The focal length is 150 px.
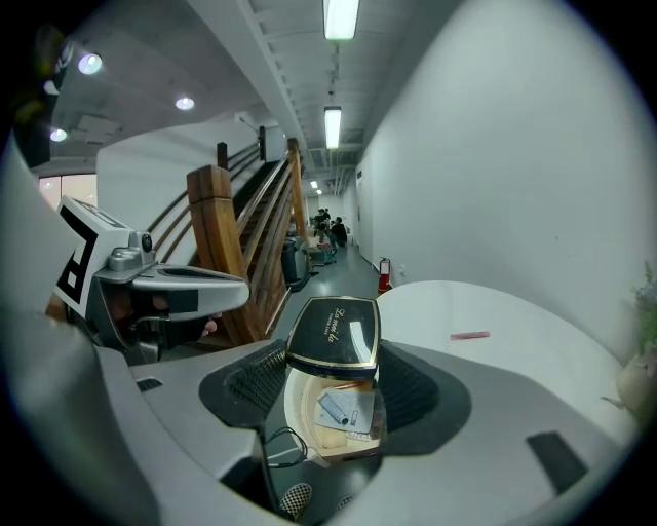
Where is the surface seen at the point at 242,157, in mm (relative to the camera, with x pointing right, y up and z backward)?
(-2223, 2690, -3006)

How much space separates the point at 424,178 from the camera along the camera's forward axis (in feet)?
3.240

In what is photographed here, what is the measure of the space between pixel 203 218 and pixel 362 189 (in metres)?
3.079

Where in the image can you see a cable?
(304, 448)

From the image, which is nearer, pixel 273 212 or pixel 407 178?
pixel 407 178

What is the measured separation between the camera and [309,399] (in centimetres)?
32.2

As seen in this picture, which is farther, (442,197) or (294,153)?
(294,153)

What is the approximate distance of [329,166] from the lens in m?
3.953

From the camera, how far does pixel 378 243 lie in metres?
2.502

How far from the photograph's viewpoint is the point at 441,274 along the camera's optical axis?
0.936m

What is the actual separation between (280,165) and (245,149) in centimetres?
275.1

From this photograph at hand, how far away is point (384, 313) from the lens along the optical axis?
401mm

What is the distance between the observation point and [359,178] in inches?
124.13

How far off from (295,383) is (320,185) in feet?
16.252

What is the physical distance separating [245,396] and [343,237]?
4852 mm

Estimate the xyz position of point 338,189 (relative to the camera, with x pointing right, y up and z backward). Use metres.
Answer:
(0.133, 2.390, -4.445)

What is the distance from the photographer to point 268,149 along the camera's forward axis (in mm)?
3831

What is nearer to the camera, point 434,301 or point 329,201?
point 434,301

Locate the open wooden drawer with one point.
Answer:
(334, 438)
